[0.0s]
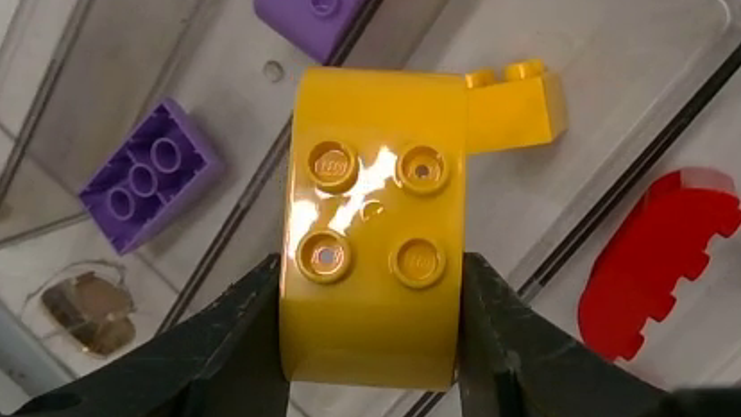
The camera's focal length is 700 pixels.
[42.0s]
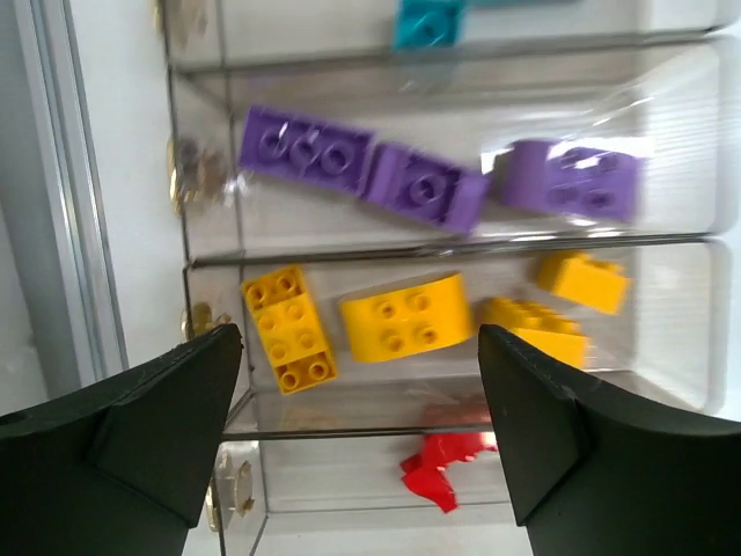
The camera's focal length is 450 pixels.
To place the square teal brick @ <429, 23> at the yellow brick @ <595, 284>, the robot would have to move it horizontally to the right in the image.
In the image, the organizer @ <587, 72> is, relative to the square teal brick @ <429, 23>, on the right.
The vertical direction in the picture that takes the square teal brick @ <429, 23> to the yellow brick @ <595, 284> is down.
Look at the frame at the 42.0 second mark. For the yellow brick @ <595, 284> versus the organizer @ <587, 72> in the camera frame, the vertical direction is down.
